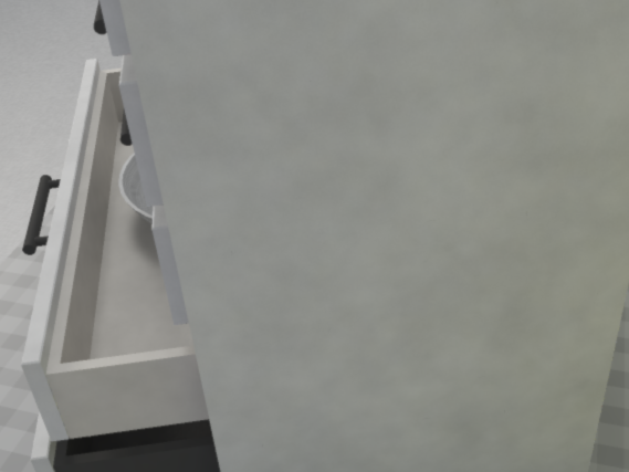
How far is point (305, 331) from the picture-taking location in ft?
1.643

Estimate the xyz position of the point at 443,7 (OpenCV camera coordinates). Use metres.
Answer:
(0.061, -0.108, 0.388)

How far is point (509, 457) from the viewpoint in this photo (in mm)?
602

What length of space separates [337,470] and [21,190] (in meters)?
2.160

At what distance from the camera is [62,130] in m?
2.802

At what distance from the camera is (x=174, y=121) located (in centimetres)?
40.4

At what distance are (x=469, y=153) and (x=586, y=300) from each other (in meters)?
0.143

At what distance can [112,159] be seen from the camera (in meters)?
0.831

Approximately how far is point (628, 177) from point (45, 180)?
50.4cm

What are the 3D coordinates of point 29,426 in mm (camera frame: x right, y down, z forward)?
(-247, 165, 704)

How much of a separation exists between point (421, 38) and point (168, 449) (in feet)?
1.127

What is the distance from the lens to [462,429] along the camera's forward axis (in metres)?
0.576

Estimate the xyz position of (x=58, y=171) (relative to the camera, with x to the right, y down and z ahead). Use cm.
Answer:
(-81.6, -20.4, 258.9)

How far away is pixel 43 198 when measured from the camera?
2.361ft

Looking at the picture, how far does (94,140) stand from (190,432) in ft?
0.929

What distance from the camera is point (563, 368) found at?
0.552 meters

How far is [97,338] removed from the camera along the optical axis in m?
0.630

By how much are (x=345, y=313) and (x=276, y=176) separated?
108 millimetres
